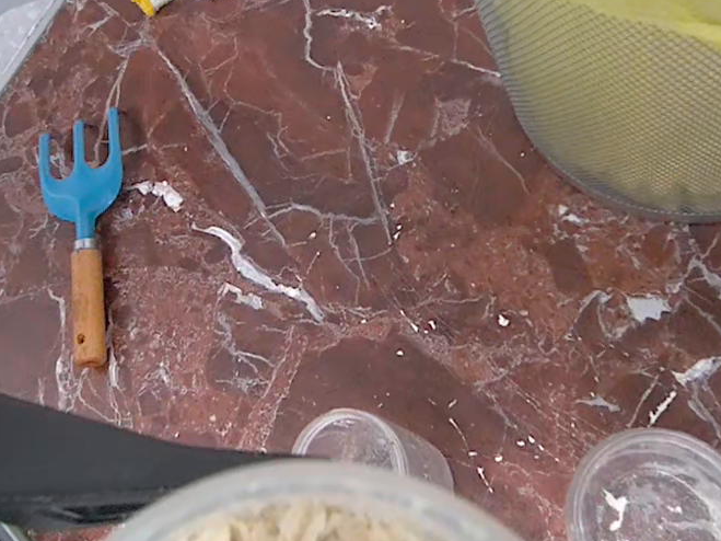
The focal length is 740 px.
Question: How far does the camera sit from the surface at <607, 196>, in metres?
Answer: 0.441m, roughly.

Question: Between the surface at <671, 47> and the surface at <536, 103>, what's the distance, in metres?
Answer: 0.126m

Question: What's the depth of the surface at <536, 103> in this frame, in metres?
Answer: That's 0.385m.

Question: how far away is the surface at <667, 231> from the camera in this shot
Measure in metres.
Answer: The depth is 0.437m.

Question: Say the depth of the surface at <350, 165>. Measure in metres.
Answer: Approximately 0.510m.

Question: what is distance of the surface at <671, 47> to the camera
Measure in metres.
Answer: That's 0.261m.

